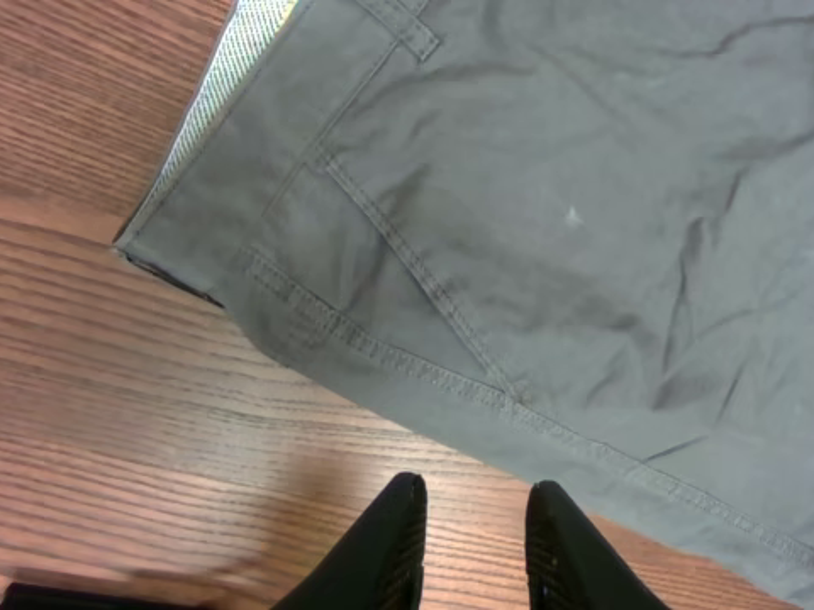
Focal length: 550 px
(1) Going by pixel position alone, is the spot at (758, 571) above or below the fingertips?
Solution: below
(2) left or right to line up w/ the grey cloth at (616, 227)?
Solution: right
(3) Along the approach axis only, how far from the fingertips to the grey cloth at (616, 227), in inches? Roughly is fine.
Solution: 7
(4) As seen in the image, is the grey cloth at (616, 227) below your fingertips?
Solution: no
